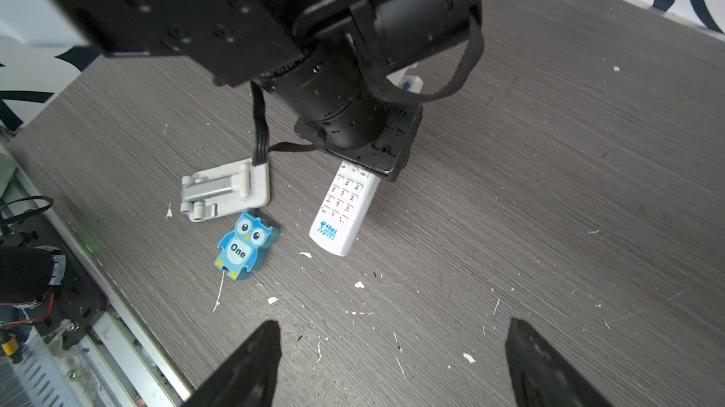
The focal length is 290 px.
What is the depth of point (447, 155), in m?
0.374
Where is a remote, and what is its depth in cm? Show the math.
Location: (352, 190)
Endpoints: (323, 200), (363, 218)
Size in the image = √((363 - 323)² + (218 - 200)²) = 44 px
Actual size ≈ 4.0 cm
Distance from the camera = focal length · actual size / size in the image = 290 · 4.0 / 44 = 26.4 cm
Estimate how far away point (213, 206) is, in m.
0.374
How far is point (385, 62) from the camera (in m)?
0.145
